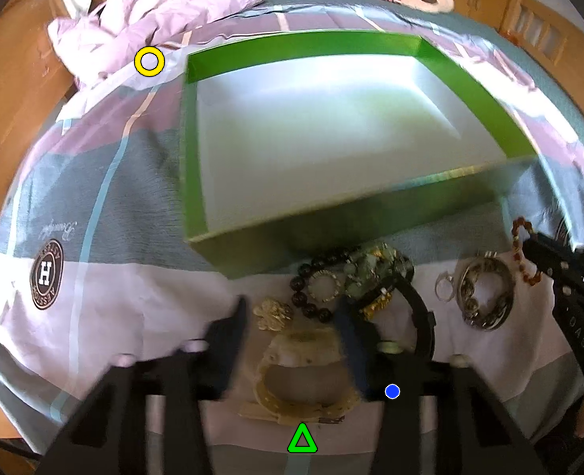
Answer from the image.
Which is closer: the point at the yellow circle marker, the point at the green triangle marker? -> The point at the green triangle marker
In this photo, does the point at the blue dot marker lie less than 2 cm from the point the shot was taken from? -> Nope
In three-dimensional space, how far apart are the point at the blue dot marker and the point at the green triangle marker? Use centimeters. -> 10.8 cm
